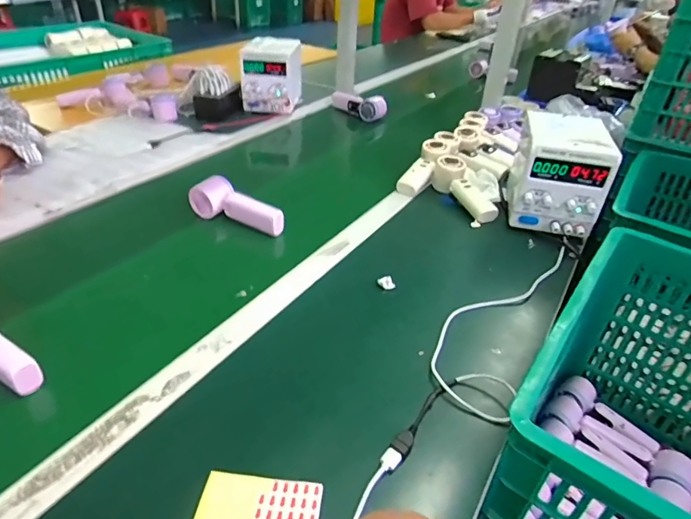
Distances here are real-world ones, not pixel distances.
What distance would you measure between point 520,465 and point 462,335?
160mm

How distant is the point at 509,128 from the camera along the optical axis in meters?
1.066

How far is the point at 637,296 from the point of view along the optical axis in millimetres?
746

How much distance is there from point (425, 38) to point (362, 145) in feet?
3.937

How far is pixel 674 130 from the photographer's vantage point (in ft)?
3.322

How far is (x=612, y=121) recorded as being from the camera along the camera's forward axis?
112.0cm

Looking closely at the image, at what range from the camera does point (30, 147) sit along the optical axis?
86.8 centimetres

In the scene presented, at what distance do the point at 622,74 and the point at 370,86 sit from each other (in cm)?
122.8

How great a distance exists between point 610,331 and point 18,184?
105.7 centimetres

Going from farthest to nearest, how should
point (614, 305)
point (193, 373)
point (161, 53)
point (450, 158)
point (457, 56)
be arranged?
point (457, 56) > point (161, 53) > point (450, 158) > point (614, 305) > point (193, 373)

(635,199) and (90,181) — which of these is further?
(635,199)

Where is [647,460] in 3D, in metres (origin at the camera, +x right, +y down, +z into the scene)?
(0.471, 0.313, 0.720)

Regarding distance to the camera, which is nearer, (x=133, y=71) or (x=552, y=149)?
(x=552, y=149)

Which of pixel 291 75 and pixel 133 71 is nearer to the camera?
pixel 291 75

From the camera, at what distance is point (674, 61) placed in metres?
0.949

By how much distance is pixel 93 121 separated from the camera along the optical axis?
1.125 meters

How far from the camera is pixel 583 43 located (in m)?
2.200

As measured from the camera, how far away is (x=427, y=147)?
92.4cm

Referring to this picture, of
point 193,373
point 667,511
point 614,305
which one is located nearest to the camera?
point 667,511

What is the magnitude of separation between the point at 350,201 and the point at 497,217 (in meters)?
0.731

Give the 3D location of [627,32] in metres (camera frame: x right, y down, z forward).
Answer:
(1.174, -0.945, 1.924)

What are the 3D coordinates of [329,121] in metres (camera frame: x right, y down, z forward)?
(-0.047, -0.401, 1.339)

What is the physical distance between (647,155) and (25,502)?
3.859ft
